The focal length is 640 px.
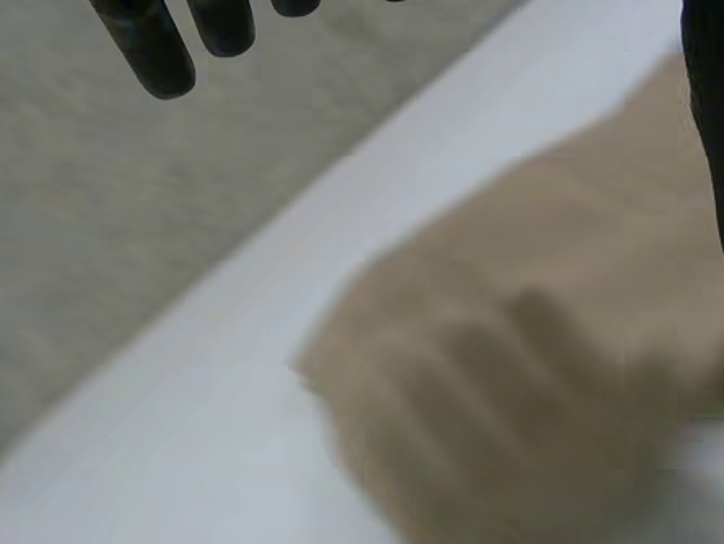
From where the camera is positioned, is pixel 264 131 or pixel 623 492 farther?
pixel 264 131

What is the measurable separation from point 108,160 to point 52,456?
27.5 cm

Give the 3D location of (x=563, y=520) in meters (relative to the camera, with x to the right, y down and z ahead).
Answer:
(0.070, 0.086, 0.221)

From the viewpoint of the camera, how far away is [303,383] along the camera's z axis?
400 millimetres

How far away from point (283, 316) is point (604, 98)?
0.281 m

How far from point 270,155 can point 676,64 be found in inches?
16.51

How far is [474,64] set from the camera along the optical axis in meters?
0.666

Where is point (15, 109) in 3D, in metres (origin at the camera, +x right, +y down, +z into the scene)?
(-0.314, -0.148, 0.600)

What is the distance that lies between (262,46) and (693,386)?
55.0 centimetres

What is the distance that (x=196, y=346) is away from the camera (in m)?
0.567

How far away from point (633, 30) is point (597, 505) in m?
0.390

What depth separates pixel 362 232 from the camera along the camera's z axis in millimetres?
518

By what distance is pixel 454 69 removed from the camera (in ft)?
2.279

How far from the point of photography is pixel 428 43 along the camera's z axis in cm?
70.1

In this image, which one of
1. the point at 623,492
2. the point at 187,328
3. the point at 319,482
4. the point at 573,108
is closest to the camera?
the point at 623,492

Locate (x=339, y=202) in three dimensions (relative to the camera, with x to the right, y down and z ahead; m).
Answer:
(-0.020, -0.066, 0.603)

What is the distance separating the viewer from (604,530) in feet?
0.685

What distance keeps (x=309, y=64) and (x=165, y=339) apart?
0.314 meters

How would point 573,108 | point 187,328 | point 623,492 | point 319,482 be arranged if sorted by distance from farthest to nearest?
point 187,328 > point 573,108 > point 319,482 > point 623,492

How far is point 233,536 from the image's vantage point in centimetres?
33.7

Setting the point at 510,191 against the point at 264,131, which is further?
the point at 264,131

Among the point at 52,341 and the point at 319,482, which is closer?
the point at 319,482

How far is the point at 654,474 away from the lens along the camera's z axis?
0.210m
